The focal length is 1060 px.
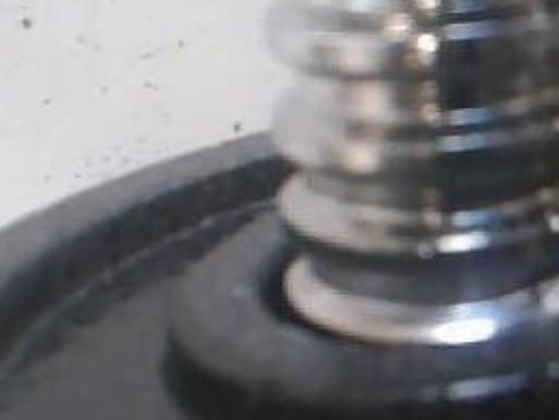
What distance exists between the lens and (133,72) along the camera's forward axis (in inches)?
5.52

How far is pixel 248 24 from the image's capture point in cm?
13.9

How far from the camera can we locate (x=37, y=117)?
0.142 m

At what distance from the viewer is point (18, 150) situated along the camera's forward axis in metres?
0.143
